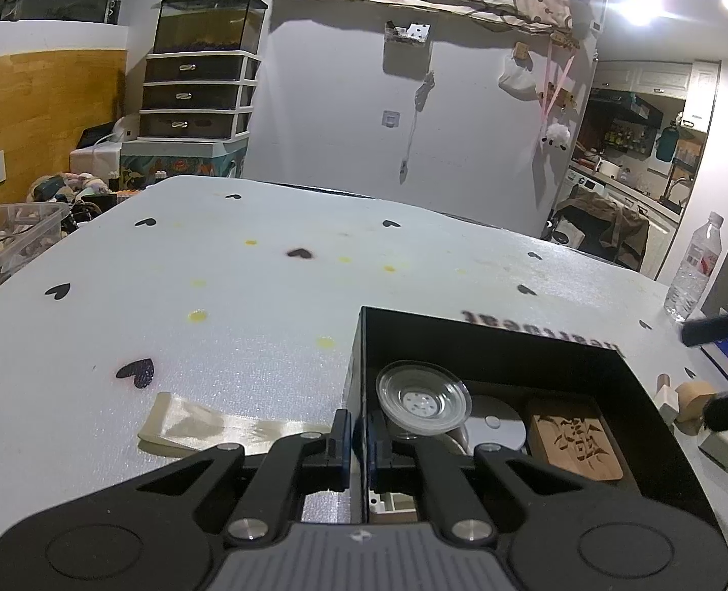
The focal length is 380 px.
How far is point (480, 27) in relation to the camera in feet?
3.212

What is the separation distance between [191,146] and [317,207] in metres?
0.618

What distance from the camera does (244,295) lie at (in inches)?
12.87

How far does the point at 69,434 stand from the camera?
0.163 meters

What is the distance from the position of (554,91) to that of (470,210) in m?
0.552

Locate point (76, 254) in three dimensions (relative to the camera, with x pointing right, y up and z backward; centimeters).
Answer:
(-32.4, 5.6, -33.7)

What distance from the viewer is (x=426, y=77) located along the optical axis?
1.092m

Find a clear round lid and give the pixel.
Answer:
(422, 406)

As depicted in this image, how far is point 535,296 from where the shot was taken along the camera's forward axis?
0.456 metres

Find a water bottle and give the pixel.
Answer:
(693, 265)

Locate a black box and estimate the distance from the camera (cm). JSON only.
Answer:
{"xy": [503, 338], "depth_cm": 22.8}

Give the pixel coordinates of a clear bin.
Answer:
(1, 245)

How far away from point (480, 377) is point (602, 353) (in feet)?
0.320

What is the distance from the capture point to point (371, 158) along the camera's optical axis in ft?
4.065

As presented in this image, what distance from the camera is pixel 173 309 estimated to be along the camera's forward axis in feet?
0.948

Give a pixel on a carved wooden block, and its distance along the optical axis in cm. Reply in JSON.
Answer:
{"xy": [574, 438], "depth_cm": 21.4}

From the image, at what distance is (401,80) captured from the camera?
1.101 m

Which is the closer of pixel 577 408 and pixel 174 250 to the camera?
pixel 577 408

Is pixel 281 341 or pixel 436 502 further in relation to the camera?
pixel 281 341

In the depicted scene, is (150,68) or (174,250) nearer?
(174,250)

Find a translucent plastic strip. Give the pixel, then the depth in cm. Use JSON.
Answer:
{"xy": [199, 422], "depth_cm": 19.2}

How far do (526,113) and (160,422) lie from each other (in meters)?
1.353

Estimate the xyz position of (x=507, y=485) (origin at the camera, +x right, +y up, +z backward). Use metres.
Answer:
(0.031, -0.040, -0.070)
